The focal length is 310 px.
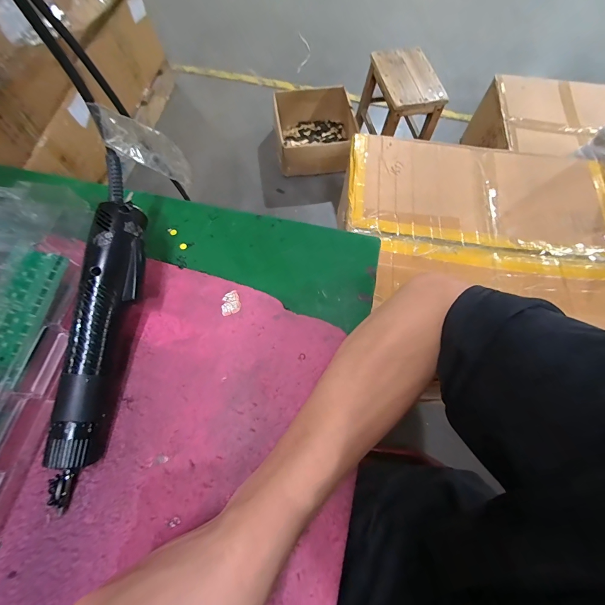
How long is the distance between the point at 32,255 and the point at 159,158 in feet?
0.444

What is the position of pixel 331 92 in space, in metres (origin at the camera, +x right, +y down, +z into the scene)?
(0.122, -0.894, 1.330)

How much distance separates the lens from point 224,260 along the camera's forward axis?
310 millimetres

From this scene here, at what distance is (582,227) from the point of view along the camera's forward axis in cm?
62.8

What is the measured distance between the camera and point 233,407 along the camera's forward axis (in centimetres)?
24.7

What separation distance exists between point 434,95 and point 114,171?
3.735ft

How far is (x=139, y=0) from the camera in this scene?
1169 millimetres

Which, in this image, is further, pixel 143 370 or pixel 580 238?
pixel 580 238

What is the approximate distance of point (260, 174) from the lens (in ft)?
4.291

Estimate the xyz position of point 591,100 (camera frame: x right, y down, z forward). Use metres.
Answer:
(1.065, -0.742, 1.151)

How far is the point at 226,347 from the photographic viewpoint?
26.5cm

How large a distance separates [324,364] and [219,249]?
15.5 centimetres

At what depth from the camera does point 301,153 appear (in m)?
1.227

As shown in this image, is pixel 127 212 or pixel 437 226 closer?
pixel 127 212

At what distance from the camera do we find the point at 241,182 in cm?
128.0

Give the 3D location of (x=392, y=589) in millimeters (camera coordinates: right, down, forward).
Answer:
(93, 295, 322)

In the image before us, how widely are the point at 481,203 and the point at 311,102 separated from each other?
1.021 m

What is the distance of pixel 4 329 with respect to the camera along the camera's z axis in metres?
0.243

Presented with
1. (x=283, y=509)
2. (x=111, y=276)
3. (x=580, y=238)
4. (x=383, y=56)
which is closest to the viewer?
(x=283, y=509)

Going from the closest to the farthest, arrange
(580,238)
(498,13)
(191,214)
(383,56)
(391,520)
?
1. (191,214)
2. (391,520)
3. (580,238)
4. (383,56)
5. (498,13)

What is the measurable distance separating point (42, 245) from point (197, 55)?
1782 millimetres

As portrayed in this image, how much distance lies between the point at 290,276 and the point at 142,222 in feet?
0.440

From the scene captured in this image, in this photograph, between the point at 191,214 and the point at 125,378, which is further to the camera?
the point at 191,214
